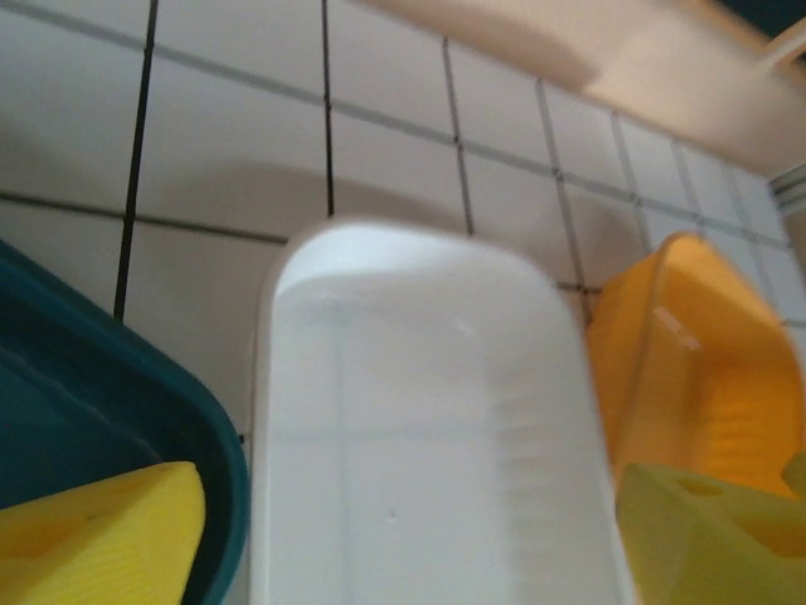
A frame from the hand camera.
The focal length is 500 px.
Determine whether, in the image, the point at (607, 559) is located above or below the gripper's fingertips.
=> below
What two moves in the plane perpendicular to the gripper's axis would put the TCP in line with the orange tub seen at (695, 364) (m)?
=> 0.238 m to the right, then 0.151 m down
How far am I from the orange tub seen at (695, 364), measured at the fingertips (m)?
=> 0.393 m
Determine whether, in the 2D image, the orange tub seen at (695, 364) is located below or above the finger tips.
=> above
